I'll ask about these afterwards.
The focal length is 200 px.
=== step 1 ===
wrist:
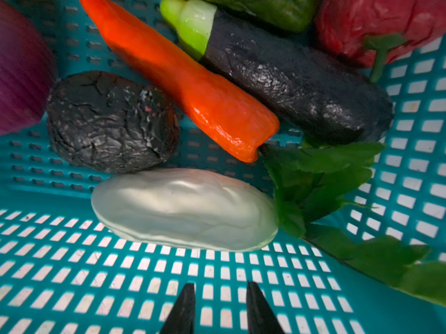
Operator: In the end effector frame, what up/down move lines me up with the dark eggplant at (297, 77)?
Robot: up 3.3 in
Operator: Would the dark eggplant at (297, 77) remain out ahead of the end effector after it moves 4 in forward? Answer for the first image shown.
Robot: no
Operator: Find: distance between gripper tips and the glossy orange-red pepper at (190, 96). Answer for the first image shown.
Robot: about 4.3 in
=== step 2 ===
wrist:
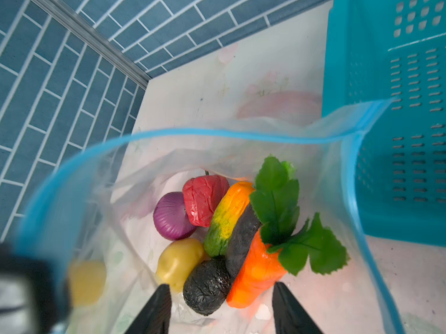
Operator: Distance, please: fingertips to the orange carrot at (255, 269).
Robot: about 3.0 in
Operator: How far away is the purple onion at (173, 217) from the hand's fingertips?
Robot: about 9.0 in
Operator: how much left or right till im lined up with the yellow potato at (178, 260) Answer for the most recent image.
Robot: left 2.1 in
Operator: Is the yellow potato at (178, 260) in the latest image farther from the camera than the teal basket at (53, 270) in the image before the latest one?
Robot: yes
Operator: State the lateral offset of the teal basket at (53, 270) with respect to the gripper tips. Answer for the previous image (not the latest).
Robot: left 4.5 in
